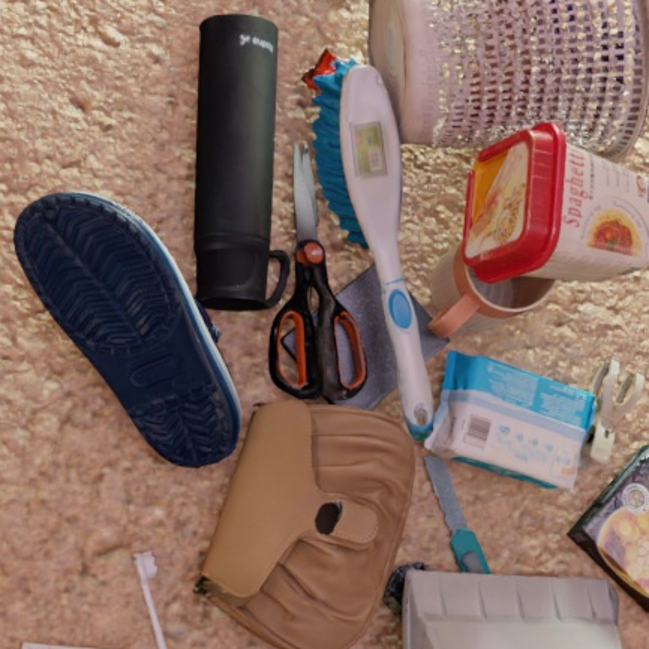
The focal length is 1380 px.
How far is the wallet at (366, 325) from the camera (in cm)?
118.4
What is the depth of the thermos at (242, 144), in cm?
116.5
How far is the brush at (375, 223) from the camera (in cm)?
114.2
